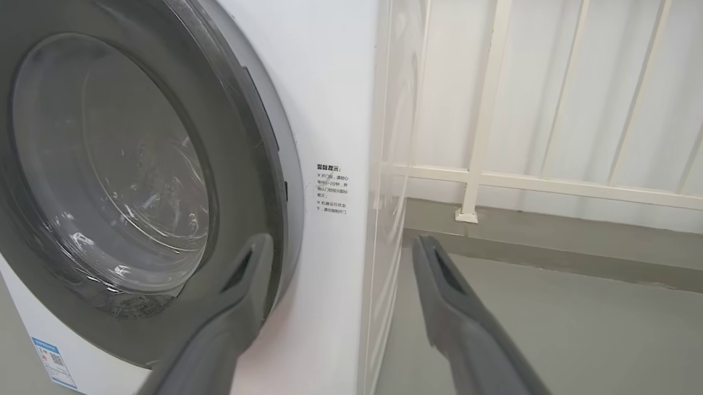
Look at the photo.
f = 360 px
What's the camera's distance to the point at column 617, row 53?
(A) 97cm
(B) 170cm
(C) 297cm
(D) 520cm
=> (A) 97cm
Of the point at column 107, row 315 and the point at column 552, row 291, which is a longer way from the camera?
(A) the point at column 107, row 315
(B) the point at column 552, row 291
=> (B) the point at column 552, row 291
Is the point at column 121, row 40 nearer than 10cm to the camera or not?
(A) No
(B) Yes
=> (A) No
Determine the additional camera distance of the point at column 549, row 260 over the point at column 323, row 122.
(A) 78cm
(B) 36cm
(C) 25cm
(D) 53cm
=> (A) 78cm
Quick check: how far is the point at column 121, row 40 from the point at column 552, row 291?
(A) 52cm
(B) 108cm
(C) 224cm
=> (B) 108cm
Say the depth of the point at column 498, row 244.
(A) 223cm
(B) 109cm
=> (B) 109cm
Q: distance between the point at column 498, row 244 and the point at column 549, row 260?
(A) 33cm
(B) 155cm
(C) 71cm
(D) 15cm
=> (D) 15cm
